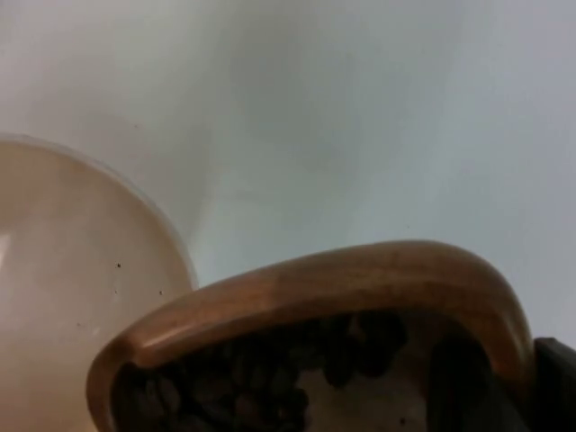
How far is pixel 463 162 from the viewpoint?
0.36 meters

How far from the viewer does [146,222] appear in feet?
1.08

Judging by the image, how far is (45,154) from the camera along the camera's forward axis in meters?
0.32

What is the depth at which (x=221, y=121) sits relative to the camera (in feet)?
1.10

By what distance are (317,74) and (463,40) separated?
0.321ft

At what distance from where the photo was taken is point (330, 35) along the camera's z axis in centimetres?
34.1

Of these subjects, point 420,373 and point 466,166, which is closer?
point 420,373

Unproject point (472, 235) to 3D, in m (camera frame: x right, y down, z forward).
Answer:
(0.122, 0.002, 0.362)

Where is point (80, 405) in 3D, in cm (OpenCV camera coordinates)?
(-12.1, 10.2, 32.6)

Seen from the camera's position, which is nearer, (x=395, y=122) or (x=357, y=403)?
(x=357, y=403)

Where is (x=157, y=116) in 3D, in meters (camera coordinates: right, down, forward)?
(-0.077, -0.069, 0.328)

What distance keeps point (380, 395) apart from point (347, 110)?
0.25 m

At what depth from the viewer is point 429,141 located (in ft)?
1.16

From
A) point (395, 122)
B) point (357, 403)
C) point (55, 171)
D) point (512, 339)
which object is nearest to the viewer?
point (512, 339)

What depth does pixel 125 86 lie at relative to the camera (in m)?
0.33

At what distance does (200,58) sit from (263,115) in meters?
0.05

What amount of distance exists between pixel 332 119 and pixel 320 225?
0.07 m

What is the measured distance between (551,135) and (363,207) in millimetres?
136

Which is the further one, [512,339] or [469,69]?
[469,69]

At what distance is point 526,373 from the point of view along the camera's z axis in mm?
107

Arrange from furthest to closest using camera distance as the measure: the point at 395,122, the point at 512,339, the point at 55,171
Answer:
the point at 395,122
the point at 55,171
the point at 512,339

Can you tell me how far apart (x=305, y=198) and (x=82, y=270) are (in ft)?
0.46

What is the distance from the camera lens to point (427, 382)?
4.91 inches
